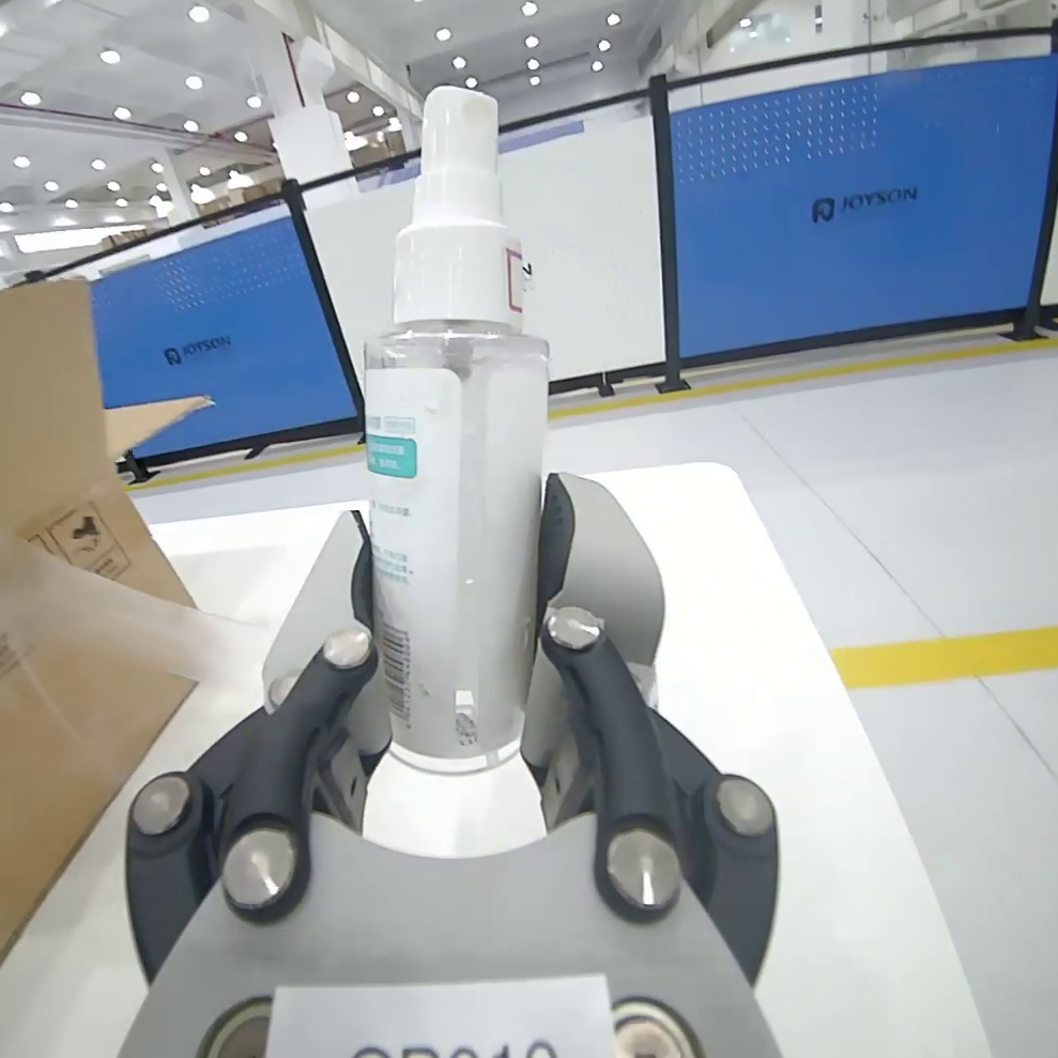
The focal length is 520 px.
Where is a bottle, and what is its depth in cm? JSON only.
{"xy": [456, 385], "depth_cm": 9.3}
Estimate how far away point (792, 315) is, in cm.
216.7
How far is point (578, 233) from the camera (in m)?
2.14
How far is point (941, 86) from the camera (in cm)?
168.5
